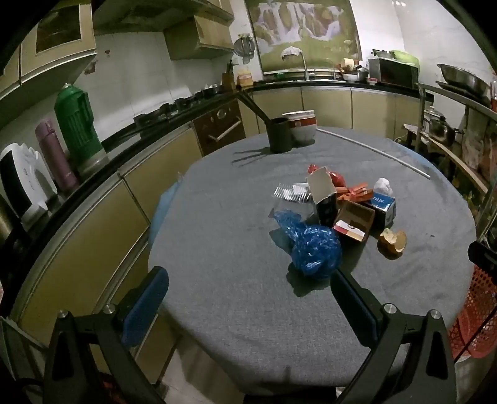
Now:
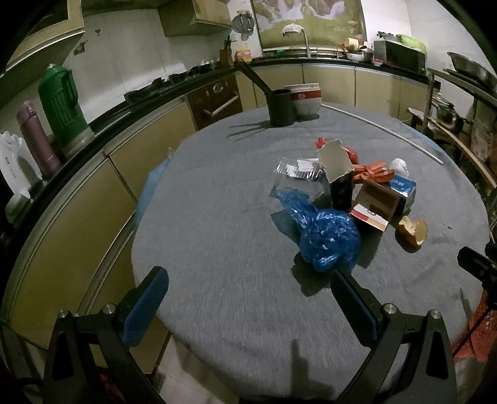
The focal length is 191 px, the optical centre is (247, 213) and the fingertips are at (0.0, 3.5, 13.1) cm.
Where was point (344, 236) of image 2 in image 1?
[325, 246]
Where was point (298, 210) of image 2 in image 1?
[291, 228]
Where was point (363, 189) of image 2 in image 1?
[345, 208]
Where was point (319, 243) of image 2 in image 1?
[306, 252]
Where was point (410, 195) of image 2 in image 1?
[389, 209]
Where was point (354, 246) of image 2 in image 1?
[335, 254]
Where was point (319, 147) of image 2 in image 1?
[309, 173]
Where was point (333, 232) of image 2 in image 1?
[316, 242]
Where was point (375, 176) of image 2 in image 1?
[357, 196]
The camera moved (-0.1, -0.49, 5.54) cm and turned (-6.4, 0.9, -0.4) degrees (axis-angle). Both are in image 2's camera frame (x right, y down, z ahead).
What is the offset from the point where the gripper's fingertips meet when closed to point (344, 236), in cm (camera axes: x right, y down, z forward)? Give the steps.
Match in image 1: (325, 246)
Lens distortion: too large to triangulate
Depth by eye ≈ 16.8 cm
Right of the camera ≈ 9.4 cm
Down from the camera ≈ 2.3 cm
From the fingertips = (right, down, depth) - fingertips = (9.4, 2.3, 16.8) - (0.0, 3.5, 13.1) = (9.4, -1.2, 3.7) cm
Would closing now pinch that exact spot? no
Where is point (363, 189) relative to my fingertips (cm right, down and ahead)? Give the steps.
Match in image 1: (345, 208)
Lens distortion: too large to triangulate
Depth by eye ≈ 20.2 cm
Right of the camera ≈ 14.2 cm
Down from the camera ≈ -2.9 cm
From the fingertips = (right, down, depth) - fingertips = (14.2, -2.9, 20.2) - (0.0, 3.5, 13.1) = (14.2, -6.4, 7.1) cm
Would closing now pinch that exact spot? no
